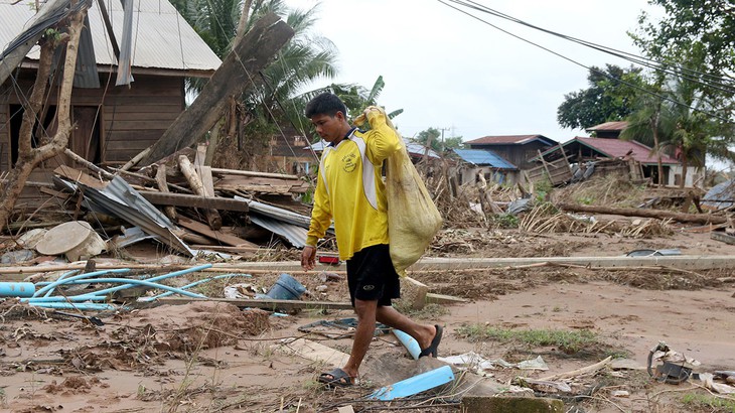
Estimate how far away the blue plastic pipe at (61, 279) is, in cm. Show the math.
Opposite edges: (44, 296), (78, 269)
Real span ~ 45.5 cm
Apparent span = sqrt((78 - 44)**2 + (296 - 269)**2) = 43 px
Focal length ~ 790 px
Distance = focal length * real span / apparent span = 790 * 45.5 / 43 = 835.9 cm
